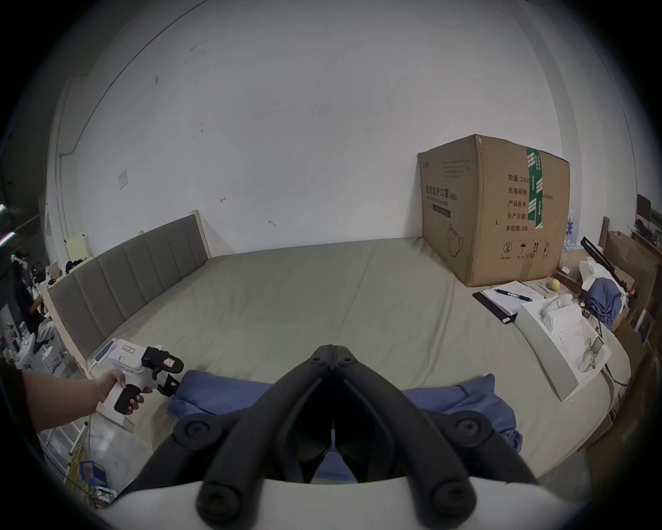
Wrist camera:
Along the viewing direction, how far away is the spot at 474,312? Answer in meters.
Roughly 0.449 meters from the viewpoint.
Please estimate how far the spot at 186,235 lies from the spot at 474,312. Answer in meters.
Close to 1.561 meters.
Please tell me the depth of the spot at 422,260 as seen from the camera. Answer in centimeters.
The camera is 80.0 centimeters from the spot at 422,260.
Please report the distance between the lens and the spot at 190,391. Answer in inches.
The camera is 11.7 inches from the spot at 190,391.
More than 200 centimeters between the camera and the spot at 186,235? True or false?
False.
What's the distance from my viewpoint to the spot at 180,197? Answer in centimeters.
The camera is 117.9 centimeters from the spot at 180,197.
